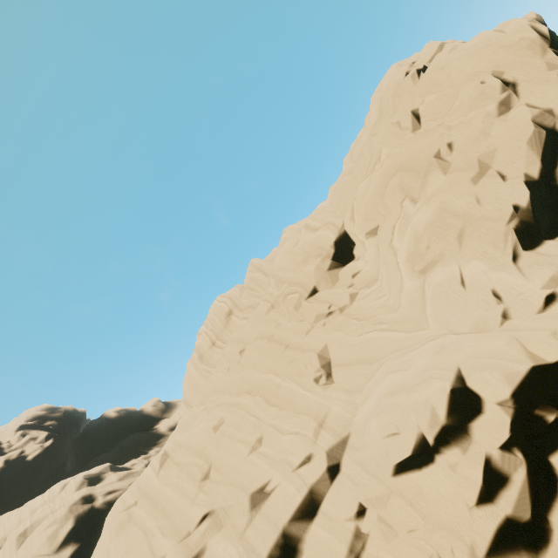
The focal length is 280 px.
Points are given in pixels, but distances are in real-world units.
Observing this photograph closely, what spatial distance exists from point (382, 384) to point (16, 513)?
217 feet

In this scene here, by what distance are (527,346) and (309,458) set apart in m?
8.09

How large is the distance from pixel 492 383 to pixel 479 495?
3.15m

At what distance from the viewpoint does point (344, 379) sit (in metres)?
13.3

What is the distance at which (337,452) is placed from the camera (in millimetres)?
10547

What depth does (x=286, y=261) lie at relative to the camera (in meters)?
21.1

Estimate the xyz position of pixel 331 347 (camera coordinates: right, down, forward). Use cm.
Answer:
(289, 375, 1529)

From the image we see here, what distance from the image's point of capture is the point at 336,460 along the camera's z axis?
10.4 meters

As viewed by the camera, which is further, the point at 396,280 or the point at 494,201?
the point at 396,280

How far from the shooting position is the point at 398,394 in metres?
9.26

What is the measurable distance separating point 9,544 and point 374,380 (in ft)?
194

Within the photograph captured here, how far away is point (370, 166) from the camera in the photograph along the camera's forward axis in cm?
1641

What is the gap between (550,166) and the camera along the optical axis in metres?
10.1

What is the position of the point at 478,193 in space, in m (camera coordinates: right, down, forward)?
(7.37, -3.18, 10.33)

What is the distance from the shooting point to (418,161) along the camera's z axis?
12398 mm

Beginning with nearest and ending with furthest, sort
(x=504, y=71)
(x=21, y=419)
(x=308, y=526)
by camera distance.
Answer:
(x=308, y=526)
(x=504, y=71)
(x=21, y=419)

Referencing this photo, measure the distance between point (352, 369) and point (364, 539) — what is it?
19.8 feet

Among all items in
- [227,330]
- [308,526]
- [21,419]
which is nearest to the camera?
[308,526]

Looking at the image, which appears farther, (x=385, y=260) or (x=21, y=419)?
(x=21, y=419)

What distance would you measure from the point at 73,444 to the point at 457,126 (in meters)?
93.6

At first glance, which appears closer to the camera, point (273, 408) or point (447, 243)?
point (447, 243)

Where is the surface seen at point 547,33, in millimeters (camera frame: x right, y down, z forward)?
(10951, -9993, 11359)

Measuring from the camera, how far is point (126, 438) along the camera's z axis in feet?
232
